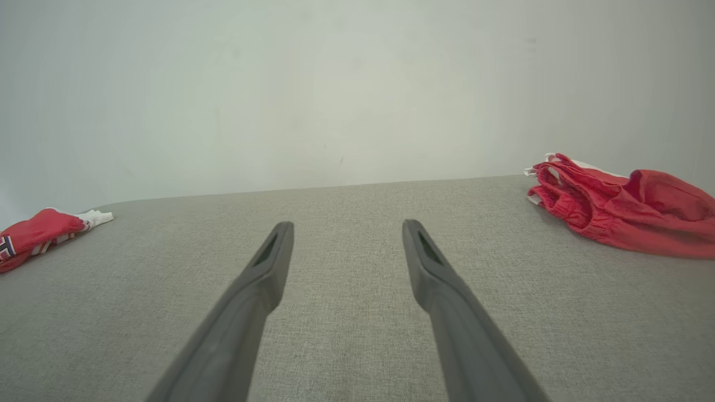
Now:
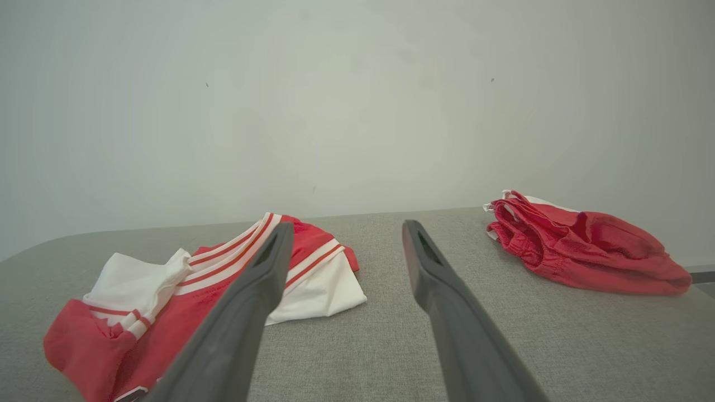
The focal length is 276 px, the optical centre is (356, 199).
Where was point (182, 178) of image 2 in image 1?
[214, 149]
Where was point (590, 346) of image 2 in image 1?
[642, 304]
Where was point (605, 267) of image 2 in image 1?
[657, 228]
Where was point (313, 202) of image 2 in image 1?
[341, 172]
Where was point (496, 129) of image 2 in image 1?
[535, 94]
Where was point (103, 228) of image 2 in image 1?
[141, 198]
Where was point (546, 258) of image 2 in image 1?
[595, 218]
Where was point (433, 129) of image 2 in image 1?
[468, 95]
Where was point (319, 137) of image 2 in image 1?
[349, 104]
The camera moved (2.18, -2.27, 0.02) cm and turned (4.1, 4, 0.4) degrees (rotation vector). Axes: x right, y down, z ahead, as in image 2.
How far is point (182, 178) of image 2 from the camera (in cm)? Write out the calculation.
Match in image 1: (214, 149)
Lens distortion: small
With the camera's turn undone = (214, 149) rotated by (-4.1, -4, -0.4) degrees = (190, 169)
Shift in y = 169 - 178 = -9 px, too small to triangulate
Estimated depth ≈ 62.8 cm
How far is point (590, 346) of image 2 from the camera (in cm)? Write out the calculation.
Match in image 1: (642, 304)
Lens distortion: too large to triangulate
Estimated depth ≈ 21.3 cm
